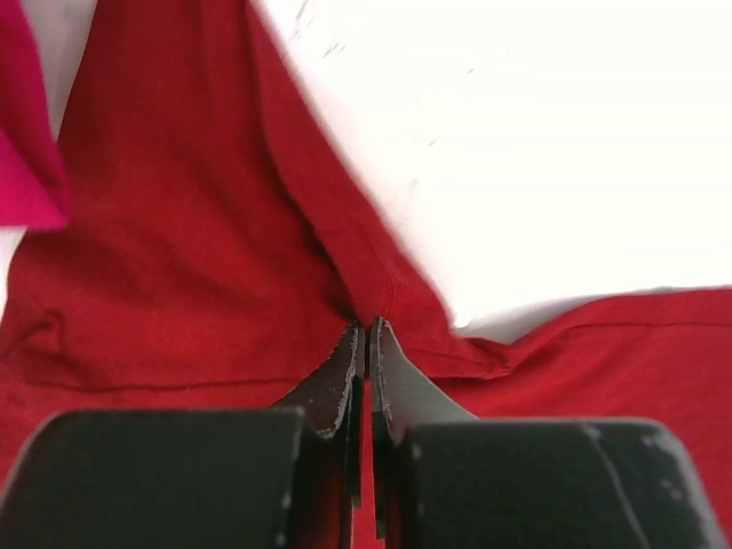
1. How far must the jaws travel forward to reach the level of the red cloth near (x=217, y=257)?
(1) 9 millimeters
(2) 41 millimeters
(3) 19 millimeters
2
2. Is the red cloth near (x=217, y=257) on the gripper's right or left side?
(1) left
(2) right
1
